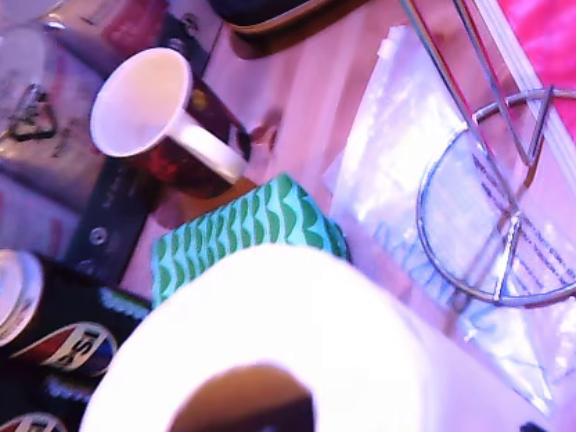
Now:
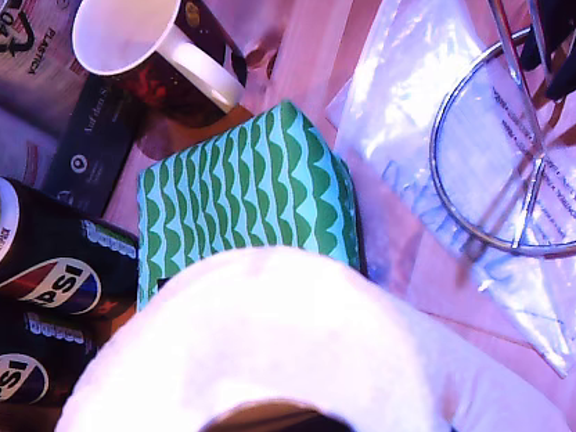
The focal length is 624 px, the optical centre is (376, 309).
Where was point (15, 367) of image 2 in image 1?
[36, 427]
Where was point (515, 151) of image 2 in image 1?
[494, 210]
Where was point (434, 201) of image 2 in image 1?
[421, 258]
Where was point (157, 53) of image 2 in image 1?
[167, 135]
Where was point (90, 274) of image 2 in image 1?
[106, 338]
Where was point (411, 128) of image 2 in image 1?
[399, 192]
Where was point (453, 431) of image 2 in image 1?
moved
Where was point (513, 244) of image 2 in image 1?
[494, 295]
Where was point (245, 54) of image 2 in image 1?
[249, 131]
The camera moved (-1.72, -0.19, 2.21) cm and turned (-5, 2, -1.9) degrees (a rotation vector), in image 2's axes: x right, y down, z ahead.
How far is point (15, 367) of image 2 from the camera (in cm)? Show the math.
In image 1: (36, 427)
Lens distortion: small
With the camera's turn undone = (36, 427) rotated by (5, -2, 1.9) degrees = (9, 361)
Disparity in x = 9 - 15 = -6 px, too small to triangulate
Depth: about 36.7 cm
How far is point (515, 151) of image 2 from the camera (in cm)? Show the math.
In image 1: (494, 210)
Lens distortion: small
With the camera's turn undone = (494, 210) rotated by (5, -2, 1.9) degrees = (478, 158)
Disparity in x = 478 - 515 = -37 px
Pixels from centre = 478 - 376 = 102 px
Depth = (focal length * move right - pixels from centre * move ahead) / disparity = (624 * (-1.72) - 102 * 2.21) / (-37) = (-1073.28 - 225.42) / (-37) = -1298.7 / (-37) = 35.1 cm
